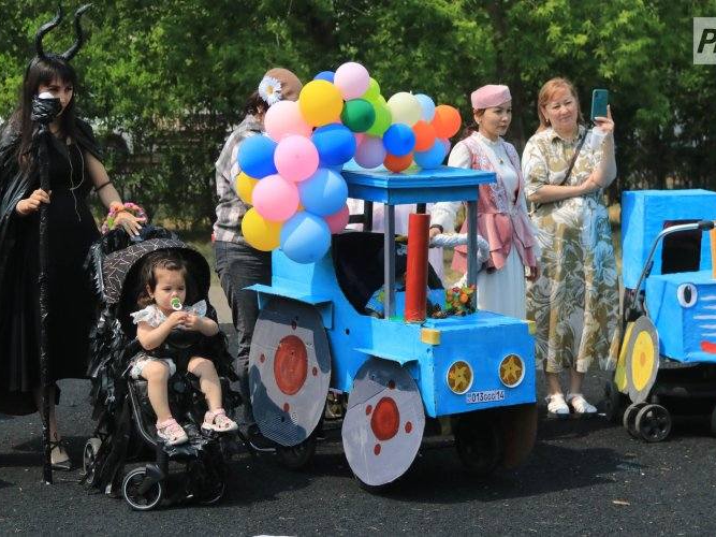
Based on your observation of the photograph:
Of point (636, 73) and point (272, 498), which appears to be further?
point (636, 73)

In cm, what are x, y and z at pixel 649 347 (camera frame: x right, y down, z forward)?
(156, 42, 1078)

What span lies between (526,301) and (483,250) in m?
1.25

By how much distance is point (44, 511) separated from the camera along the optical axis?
29.6 feet

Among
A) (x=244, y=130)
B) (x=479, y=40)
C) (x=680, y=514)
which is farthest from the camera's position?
(x=479, y=40)

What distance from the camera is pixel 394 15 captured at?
20.9 meters

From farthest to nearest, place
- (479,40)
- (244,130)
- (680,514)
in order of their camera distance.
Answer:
(479,40), (244,130), (680,514)

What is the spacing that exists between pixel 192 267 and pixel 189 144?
14.8 meters

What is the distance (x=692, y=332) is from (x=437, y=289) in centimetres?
165

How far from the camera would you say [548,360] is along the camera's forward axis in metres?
11.6

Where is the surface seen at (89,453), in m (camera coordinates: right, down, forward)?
(-1.27, 0.88, 9.53)

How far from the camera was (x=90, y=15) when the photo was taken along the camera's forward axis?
22018 mm

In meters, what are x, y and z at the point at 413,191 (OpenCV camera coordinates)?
(0.25, -0.35, 9.14)

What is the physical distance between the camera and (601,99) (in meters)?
11.3

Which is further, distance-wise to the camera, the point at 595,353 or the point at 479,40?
the point at 479,40

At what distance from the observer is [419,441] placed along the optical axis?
886cm

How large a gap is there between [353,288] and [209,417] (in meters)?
1.07

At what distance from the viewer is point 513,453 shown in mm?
9404

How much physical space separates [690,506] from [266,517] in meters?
1.90

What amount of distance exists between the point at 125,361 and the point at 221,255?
1.62 m

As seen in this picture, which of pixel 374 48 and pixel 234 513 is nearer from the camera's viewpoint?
pixel 234 513

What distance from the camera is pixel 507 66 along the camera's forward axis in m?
22.3

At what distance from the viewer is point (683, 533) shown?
847 cm
